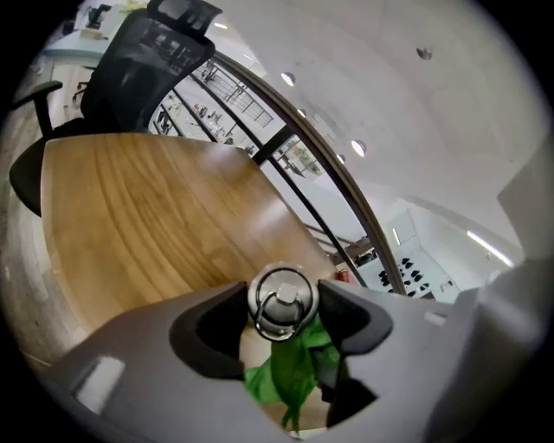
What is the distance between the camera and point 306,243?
18.28 inches

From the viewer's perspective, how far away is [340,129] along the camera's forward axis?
421.1 centimetres

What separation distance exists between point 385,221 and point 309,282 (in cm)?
353.2

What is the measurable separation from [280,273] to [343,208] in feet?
7.269

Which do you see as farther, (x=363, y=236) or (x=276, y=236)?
(x=363, y=236)

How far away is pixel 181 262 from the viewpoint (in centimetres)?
13.0

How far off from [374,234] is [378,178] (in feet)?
13.946

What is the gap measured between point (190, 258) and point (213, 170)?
0.704ft

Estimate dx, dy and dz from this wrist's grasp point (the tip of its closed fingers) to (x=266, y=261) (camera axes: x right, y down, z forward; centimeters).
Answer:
(-3.5, 3.1, 14.3)

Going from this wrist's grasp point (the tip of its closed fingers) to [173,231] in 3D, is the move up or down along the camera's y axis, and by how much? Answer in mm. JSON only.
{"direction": "up", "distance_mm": 38}

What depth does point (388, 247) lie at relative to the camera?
0.548 meters

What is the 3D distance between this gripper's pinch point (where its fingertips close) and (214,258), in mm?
118

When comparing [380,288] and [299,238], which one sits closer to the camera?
[299,238]

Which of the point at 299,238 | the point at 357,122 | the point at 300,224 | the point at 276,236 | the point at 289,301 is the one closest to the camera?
the point at 289,301

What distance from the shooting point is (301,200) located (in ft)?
2.042

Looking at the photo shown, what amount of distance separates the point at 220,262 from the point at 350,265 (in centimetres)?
72.0

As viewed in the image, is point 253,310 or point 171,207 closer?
point 253,310

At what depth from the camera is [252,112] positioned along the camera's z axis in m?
4.297

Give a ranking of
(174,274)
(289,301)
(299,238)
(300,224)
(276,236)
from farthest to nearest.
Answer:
(300,224) > (299,238) > (276,236) > (174,274) > (289,301)

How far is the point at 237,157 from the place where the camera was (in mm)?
417

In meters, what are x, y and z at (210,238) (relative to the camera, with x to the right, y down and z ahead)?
(-0.105, 0.028, 0.183)

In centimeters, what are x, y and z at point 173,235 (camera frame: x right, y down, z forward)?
(-13.5, 2.0, 13.8)

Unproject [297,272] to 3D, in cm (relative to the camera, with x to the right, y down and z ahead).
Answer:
(1.2, 3.7, 8.8)

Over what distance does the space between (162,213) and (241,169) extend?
0.987ft

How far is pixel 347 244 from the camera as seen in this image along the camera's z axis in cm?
218.5

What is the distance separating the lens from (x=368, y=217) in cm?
53.0

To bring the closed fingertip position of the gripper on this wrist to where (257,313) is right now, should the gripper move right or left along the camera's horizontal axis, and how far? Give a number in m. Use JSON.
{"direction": "left", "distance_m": 0.022}
